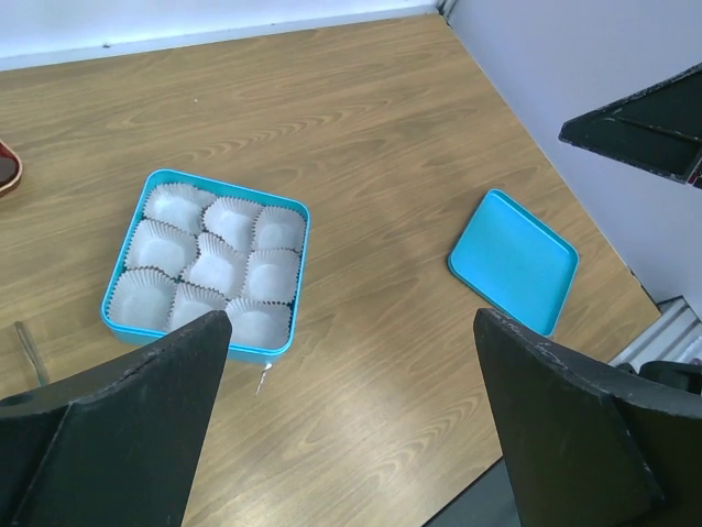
camera depth of the spot at [371, 487] (cm): 46.5
lens-to-spot at [124, 366] distance (cm): 9.4
the spot at [12, 244]–the spot at [371, 487] distance (cm): 46.2
Euclidean distance the spot at [22, 405] to the spot at [58, 454] (cm): 1.2
camera-to-spot at [58, 454] distance (cm): 6.6
shallower of the spot at [22, 405] and the spot at [12, 244]: spot at [22, 405]
the spot at [550, 253] z distance from camera (cm): 68.7
camera range to the spot at [37, 360] (cm): 41.7
